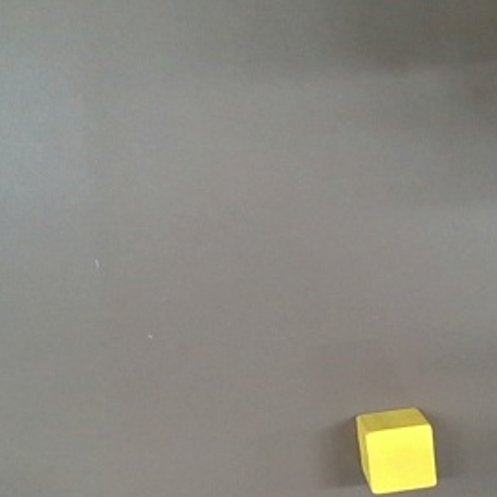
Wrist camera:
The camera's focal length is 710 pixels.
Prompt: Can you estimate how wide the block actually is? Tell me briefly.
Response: The breadth of the block is about 54 millimeters.

